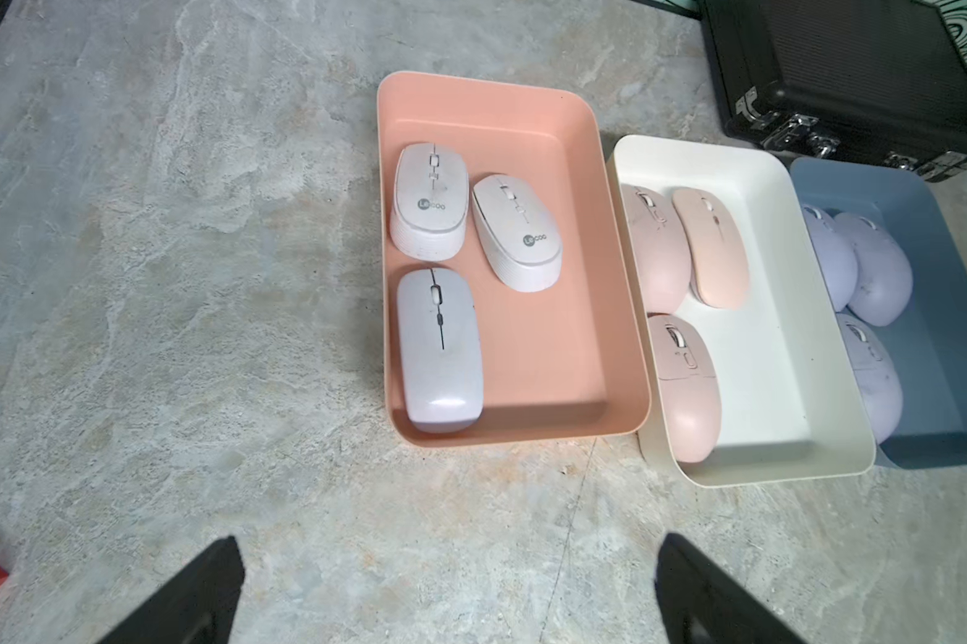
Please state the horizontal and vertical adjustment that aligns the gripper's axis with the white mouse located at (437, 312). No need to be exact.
left by 1 centimeter, down by 4 centimeters

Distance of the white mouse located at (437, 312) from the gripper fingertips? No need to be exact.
about 20 centimeters

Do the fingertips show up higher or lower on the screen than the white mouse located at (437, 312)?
lower

